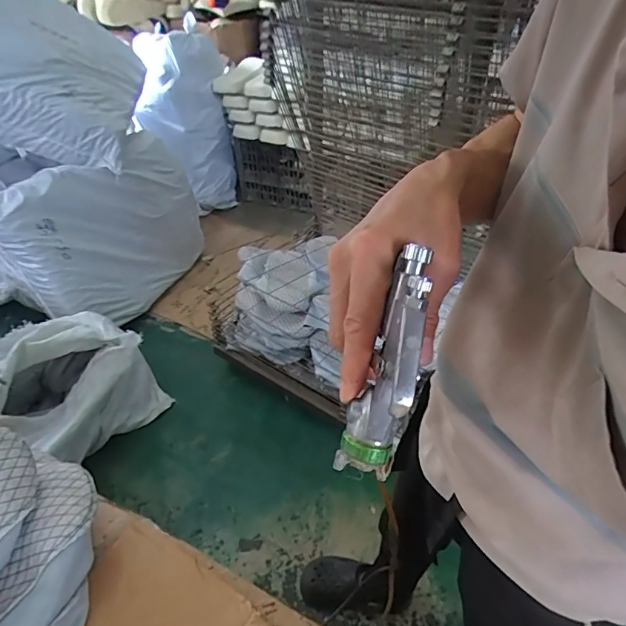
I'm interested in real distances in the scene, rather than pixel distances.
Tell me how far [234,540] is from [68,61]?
1942 millimetres

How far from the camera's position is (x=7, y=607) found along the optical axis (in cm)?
50.9

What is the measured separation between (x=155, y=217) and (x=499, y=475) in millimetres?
1930

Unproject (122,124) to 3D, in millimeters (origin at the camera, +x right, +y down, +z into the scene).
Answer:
(-765, -756, 1821)

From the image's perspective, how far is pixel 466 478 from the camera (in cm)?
44.2

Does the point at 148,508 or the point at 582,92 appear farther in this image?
the point at 148,508

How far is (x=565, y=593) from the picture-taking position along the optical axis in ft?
1.23

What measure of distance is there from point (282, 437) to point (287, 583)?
439 mm

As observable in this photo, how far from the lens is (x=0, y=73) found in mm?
1754

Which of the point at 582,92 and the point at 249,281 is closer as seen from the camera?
the point at 582,92

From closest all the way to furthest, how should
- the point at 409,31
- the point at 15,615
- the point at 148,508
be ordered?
the point at 15,615 < the point at 409,31 < the point at 148,508

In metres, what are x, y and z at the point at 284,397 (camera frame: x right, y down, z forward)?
(-0.102, 0.300, 1.612)

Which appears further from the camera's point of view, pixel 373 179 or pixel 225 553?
pixel 373 179

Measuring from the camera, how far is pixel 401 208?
0.28 meters

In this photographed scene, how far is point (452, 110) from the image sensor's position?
1.16 m

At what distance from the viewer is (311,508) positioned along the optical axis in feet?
4.56

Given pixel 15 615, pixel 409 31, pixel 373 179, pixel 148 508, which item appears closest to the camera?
pixel 15 615

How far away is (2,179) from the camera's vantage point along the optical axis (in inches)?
76.66

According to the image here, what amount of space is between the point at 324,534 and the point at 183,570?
847mm

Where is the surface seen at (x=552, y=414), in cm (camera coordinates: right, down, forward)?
(17.4, 7.4, 33.0)

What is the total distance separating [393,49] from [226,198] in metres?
1.56

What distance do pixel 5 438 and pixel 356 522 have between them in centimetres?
105.6

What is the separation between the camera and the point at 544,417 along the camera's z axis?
1.117 feet
